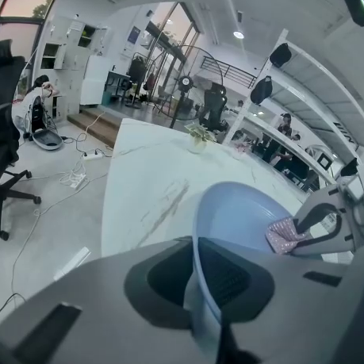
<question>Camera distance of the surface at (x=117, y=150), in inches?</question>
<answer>Estimated at 8.1 in.</answer>
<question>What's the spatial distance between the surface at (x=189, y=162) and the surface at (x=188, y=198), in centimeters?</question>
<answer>~12.1 cm</answer>
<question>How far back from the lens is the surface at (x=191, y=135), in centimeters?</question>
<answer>Somewhere near 30.5 cm.</answer>
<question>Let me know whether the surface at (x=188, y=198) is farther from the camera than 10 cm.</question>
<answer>Yes</answer>
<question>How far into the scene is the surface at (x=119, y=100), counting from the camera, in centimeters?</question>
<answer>Looks like 279.7 cm.</answer>
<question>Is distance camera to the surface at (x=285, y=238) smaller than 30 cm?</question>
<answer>Yes</answer>
